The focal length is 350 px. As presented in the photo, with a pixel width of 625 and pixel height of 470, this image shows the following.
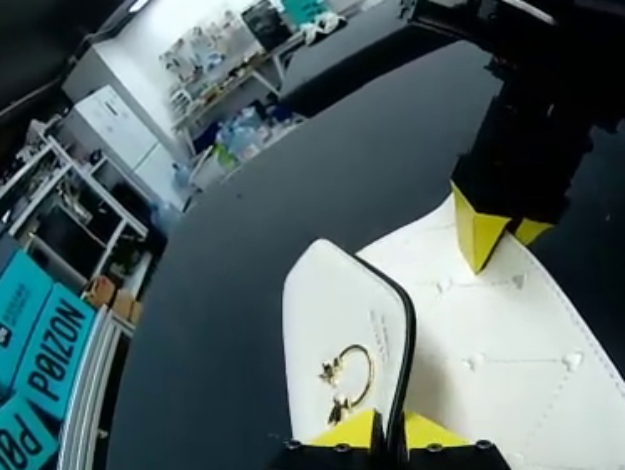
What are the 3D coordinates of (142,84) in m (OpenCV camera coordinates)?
(-2.457, -2.142, 4.256)

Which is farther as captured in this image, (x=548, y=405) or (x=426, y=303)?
(x=426, y=303)

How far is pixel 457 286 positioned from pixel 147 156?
4.641 m

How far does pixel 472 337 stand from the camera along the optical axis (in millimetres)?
142

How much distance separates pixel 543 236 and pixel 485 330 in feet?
0.285

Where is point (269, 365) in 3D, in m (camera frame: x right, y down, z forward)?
(-0.035, 0.097, 0.255)

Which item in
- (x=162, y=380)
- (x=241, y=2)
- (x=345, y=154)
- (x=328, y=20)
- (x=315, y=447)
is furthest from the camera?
(x=241, y=2)

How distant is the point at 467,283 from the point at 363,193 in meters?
0.190

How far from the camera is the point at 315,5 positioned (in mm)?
3703

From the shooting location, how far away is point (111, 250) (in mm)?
3294

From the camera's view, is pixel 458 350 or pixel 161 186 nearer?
pixel 458 350

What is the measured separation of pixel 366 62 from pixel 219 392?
2.889 ft

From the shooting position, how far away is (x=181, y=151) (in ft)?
14.982

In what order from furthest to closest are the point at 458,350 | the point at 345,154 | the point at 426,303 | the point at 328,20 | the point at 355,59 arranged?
the point at 328,20 > the point at 355,59 > the point at 345,154 > the point at 426,303 > the point at 458,350

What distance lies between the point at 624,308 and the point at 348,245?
0.212 metres

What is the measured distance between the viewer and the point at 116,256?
11.758ft

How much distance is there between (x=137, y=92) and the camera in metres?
4.138

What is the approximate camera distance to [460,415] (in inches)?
4.78

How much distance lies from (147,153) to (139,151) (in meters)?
0.152

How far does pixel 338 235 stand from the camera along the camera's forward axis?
0.312m

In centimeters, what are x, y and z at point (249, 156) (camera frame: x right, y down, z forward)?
(-70.7, -86.7, 381.1)

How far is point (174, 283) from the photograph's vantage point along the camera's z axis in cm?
50.8
